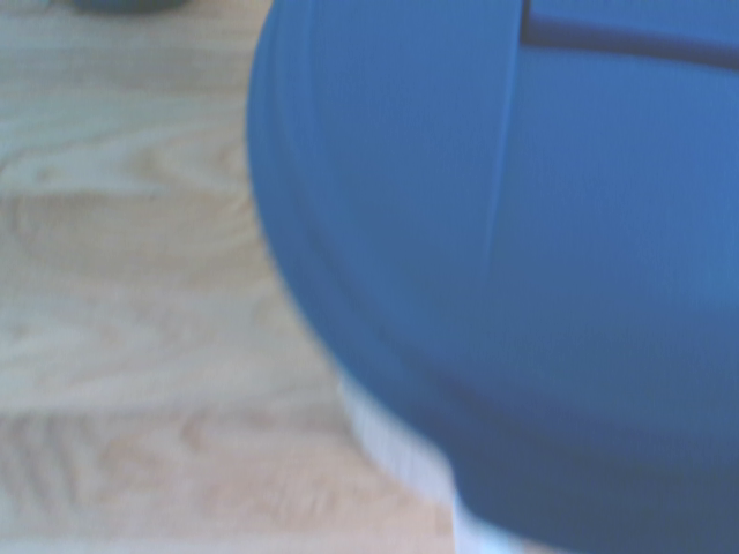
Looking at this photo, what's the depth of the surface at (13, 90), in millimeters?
I'd say 351 millimeters.
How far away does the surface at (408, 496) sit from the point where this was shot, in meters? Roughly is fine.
Maybe 0.28 meters.
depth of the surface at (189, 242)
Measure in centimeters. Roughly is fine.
It's roughly 32 centimeters from the lens.
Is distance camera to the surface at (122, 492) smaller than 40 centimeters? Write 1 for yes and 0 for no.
1
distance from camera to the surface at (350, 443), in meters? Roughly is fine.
Maybe 0.29 meters.
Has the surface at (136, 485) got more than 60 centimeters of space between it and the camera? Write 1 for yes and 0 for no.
0
